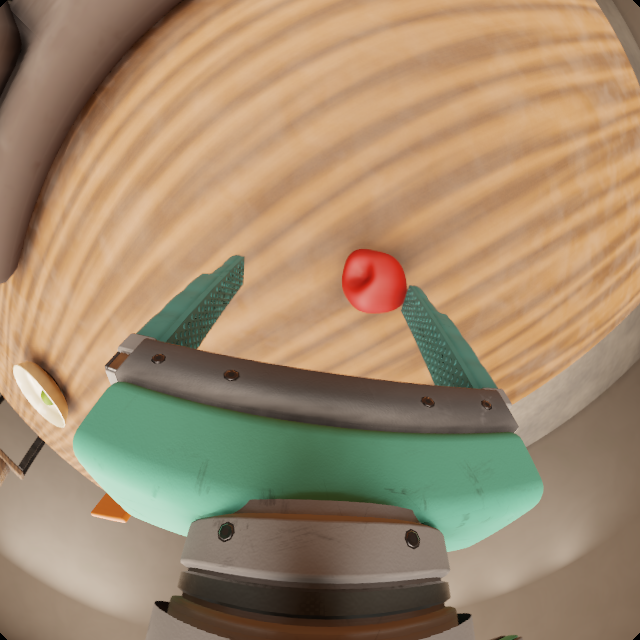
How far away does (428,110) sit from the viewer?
162 millimetres

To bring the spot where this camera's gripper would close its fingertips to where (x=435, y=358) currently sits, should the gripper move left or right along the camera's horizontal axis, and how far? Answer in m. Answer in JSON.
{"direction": "right", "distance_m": 0.061}

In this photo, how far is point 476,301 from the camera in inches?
9.69

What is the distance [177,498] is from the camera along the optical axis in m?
0.040

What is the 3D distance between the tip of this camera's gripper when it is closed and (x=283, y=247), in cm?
5.5

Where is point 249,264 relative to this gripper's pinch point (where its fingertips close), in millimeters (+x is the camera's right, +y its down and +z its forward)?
(-69, -22, 30)

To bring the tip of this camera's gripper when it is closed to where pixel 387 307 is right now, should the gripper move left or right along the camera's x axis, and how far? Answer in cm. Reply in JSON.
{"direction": "right", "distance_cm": 4.7}

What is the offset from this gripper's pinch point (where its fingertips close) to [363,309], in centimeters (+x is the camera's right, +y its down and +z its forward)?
(2.9, 2.0, -0.3)

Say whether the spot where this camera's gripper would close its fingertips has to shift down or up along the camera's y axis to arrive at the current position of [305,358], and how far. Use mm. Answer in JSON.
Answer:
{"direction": "down", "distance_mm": 70}

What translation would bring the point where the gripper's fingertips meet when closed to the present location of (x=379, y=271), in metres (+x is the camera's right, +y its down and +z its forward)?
(0.039, -0.008, -0.012)

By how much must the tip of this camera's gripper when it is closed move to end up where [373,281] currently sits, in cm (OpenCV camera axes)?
(3.5, 0.0, -1.3)

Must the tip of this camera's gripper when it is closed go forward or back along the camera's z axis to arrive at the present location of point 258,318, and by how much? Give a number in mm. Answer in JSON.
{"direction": "forward", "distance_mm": 58}

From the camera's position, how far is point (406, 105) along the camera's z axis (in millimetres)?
162

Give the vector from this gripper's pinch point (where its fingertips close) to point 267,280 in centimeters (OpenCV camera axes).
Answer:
(-5.3, -0.8, 3.8)

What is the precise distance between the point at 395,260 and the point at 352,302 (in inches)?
1.89

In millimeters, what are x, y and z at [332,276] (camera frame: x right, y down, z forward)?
(11, -39, 240)

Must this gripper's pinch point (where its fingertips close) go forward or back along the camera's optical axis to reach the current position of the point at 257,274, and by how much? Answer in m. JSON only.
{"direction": "forward", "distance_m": 0.035}

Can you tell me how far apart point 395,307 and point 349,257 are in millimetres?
54

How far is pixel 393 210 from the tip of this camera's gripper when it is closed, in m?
0.086

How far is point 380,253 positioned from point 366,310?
0.151 feet
